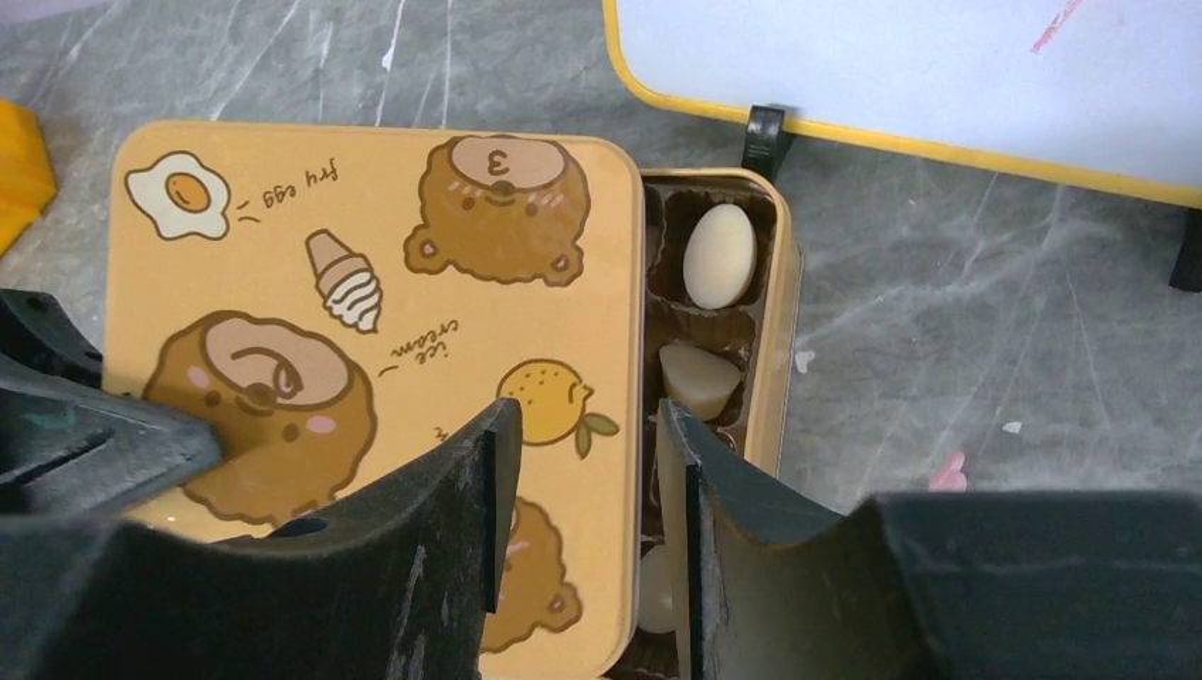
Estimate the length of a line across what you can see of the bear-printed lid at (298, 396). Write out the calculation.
True size ≈ 18.0 cm
Edges: (108, 390), (638, 409)
Size in pixels = √((638 − 108)² + (409 − 390)²) = 530 px
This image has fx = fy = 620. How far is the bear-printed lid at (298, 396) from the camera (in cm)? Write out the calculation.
Distance = focal length × true size ÷ size in pixels = 620 × 18.0 ÷ 530 = 21.1 cm
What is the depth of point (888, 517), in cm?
3.4
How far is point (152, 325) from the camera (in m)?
0.207
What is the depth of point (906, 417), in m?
0.234
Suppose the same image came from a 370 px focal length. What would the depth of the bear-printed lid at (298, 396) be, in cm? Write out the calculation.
Distance = focal length × true size ÷ size in pixels = 370 × 18.0 ÷ 530 = 12.6 cm
